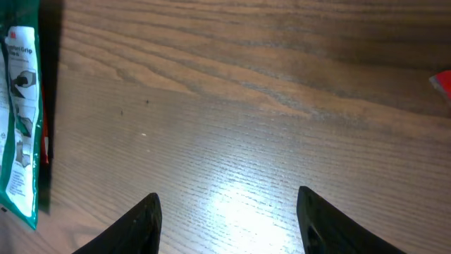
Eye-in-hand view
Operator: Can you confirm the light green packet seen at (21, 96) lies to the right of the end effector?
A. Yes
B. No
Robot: B.
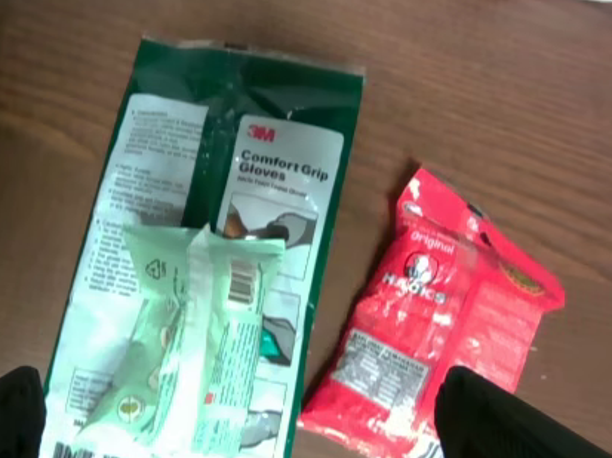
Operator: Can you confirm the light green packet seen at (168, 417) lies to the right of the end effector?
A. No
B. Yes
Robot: A.
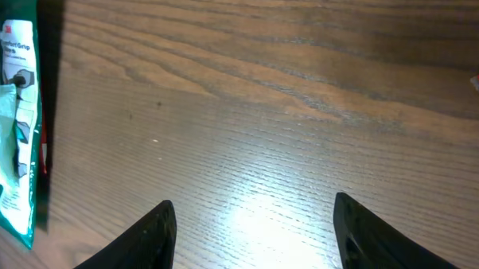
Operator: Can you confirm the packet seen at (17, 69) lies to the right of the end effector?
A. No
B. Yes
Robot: A.
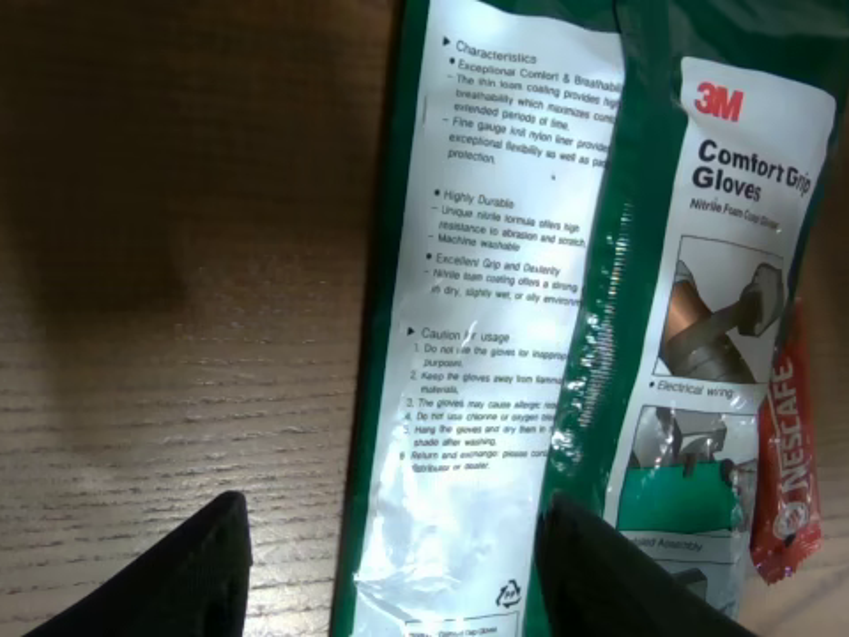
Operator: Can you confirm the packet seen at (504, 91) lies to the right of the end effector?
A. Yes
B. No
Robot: A.
